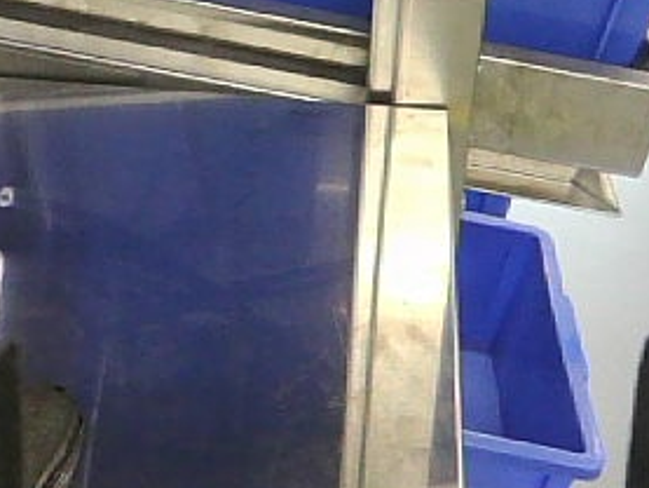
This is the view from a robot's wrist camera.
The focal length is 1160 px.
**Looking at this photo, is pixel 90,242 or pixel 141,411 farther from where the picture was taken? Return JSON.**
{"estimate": "pixel 90,242"}

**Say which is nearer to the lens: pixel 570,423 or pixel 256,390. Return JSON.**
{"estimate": "pixel 256,390"}

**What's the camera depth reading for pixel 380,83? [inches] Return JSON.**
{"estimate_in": 27.2}

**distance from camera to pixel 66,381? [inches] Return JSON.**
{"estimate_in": 19.4}

